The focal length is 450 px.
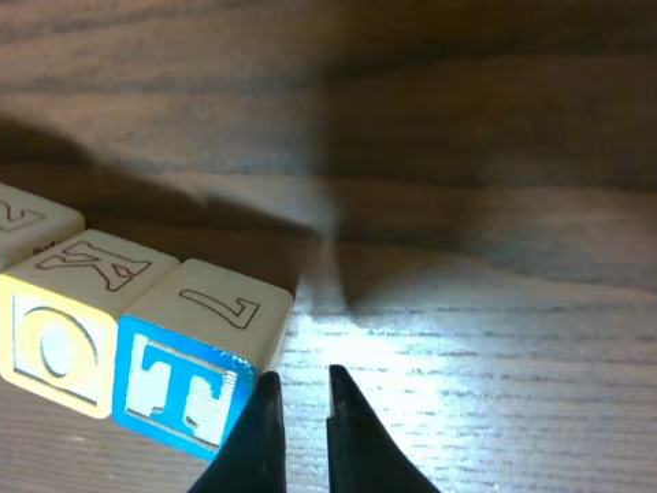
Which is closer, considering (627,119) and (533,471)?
(627,119)

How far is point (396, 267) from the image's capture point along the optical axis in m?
0.105

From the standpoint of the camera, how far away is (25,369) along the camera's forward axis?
0.095 metres

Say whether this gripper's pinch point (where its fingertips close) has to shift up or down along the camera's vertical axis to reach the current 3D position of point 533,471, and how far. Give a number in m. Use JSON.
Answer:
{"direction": "down", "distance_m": 0.023}

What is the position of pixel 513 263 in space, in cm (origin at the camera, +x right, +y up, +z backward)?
(4.0, -0.4, -10.0)

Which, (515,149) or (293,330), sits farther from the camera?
(293,330)

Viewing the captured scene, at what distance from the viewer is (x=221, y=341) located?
0.086 metres

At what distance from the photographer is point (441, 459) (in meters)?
0.121

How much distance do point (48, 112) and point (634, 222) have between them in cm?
13.5

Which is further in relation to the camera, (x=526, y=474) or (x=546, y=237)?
(x=526, y=474)

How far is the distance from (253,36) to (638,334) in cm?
10.4

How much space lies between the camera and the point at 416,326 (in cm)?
10.9

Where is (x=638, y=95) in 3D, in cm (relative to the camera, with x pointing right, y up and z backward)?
(5.6, 2.8, -8.5)

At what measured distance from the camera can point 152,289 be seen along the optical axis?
95 millimetres

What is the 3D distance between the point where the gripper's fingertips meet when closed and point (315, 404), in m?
0.030

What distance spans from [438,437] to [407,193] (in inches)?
2.59

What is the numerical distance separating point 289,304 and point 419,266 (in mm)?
32

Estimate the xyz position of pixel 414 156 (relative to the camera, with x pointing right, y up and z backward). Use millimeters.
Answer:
(18, 19, -96)

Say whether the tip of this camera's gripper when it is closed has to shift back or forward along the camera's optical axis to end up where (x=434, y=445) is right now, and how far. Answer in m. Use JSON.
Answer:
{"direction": "forward", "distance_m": 0.025}

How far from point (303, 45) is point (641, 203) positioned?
7.4 cm

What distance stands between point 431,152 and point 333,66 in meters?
0.027

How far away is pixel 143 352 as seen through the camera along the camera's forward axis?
8.7 centimetres

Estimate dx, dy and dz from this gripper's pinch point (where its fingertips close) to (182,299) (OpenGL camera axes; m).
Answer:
(-0.024, 0.023, 0.000)

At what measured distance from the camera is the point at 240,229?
0.108 meters

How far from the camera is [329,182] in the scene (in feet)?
0.330
